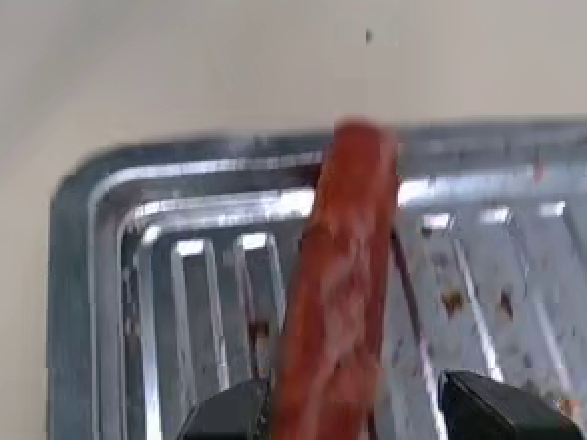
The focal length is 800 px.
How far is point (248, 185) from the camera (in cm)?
16.3
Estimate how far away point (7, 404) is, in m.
0.15
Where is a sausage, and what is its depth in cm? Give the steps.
Position in the image: (330, 344)
Edge pixels: (280, 366), (377, 379)
Span in pixels = sqrt((377 - 280)**2 + (379 - 366)**2) = 98 px
Real span ~ 1.6 cm
Distance = focal length * real span / span in pixels = 800 * 1.6 / 98 = 13.1 cm
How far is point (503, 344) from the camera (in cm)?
15.2
